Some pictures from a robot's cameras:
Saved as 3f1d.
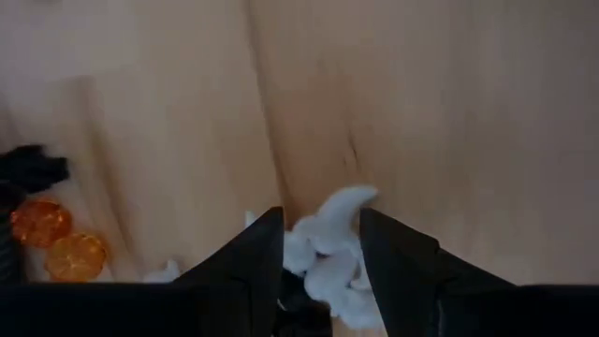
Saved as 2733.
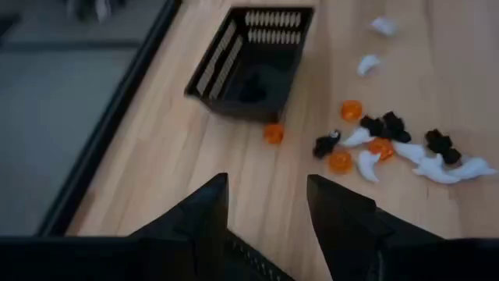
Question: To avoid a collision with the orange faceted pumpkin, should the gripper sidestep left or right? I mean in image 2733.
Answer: left

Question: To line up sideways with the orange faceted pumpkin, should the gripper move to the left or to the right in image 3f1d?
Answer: left

